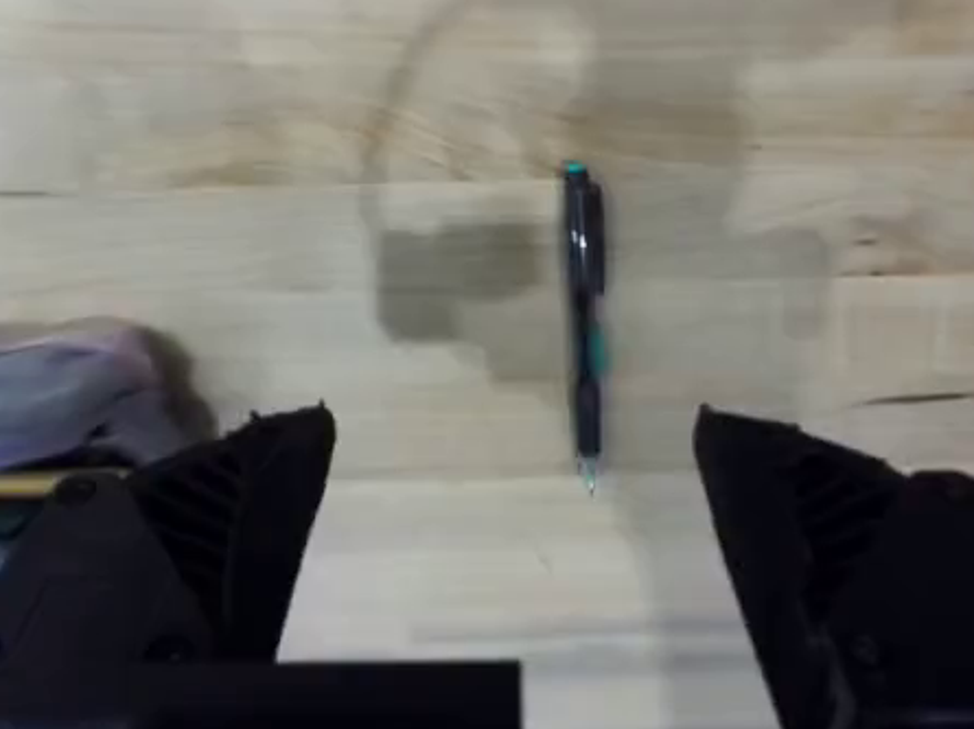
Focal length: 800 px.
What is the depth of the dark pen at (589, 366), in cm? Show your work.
True size ≈ 15.0 cm
Edge pixels: (581, 164), (594, 490)
Size in pixels = √((594 - 581)² + (490 - 164)²) = 326 px
Distance = focal length · true size / size in pixels = 800 · 15.0 / 326 = 36.8 cm
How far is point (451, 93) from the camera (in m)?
0.331
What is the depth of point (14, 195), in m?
0.341
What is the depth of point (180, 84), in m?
0.329
